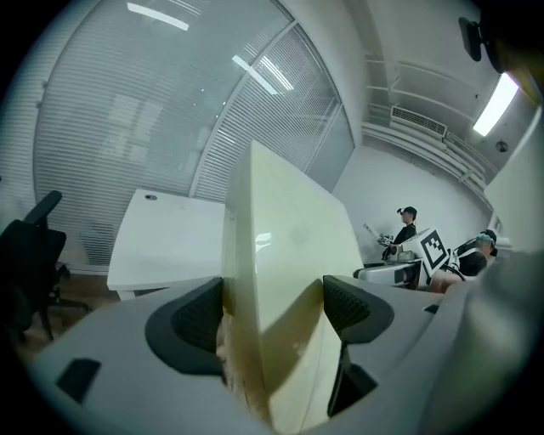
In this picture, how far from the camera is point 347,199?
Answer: 78.5 inches
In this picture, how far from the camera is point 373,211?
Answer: 69.4 inches
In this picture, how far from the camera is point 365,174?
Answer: 73.2 inches
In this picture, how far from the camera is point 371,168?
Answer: 71.1 inches
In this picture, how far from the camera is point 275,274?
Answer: 3.3 inches
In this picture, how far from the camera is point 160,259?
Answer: 11.7 inches
